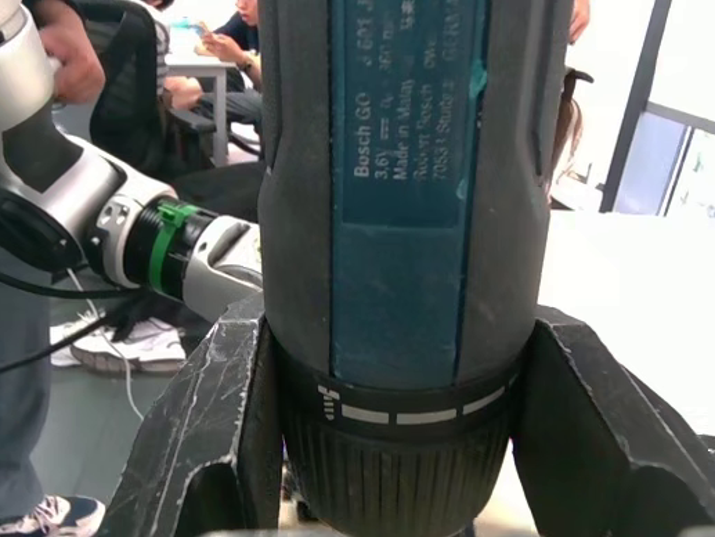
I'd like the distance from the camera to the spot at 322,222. 0.063 meters.
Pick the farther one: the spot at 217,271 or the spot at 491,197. The spot at 217,271.
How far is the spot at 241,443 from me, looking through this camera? 0.059 meters.
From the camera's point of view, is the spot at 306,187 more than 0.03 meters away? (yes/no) Yes.
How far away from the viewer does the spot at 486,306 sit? 0.067 meters.
